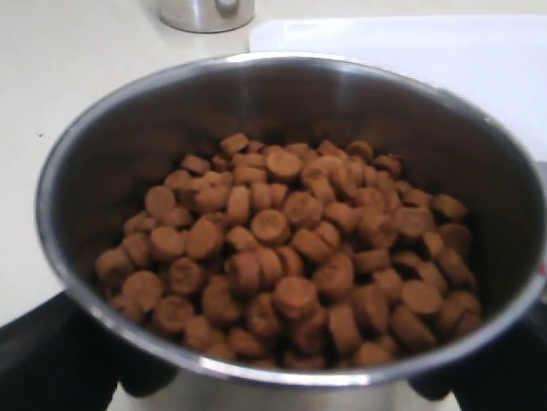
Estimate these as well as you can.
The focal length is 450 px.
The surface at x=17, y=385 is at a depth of 68 mm.
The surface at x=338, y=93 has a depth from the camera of 130 mm.
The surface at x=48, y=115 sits 261 mm from the camera.
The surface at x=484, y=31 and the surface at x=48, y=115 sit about 331 mm from each other.
